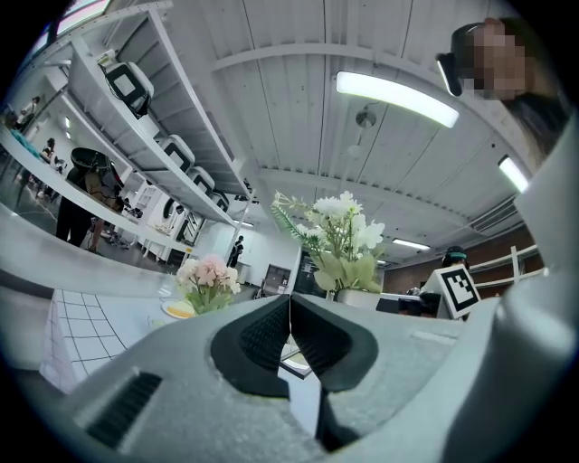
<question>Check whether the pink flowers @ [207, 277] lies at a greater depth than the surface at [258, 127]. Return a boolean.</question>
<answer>False</answer>
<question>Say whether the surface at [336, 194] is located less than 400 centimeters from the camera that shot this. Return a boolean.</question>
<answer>True</answer>
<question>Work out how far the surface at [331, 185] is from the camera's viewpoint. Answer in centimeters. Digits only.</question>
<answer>237.3</answer>
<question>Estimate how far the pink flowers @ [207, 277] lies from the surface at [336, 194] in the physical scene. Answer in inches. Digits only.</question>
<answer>115.0</answer>
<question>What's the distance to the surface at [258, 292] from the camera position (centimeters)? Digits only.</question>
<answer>449.4</answer>
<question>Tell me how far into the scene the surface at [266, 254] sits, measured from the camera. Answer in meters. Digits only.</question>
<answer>5.107</answer>
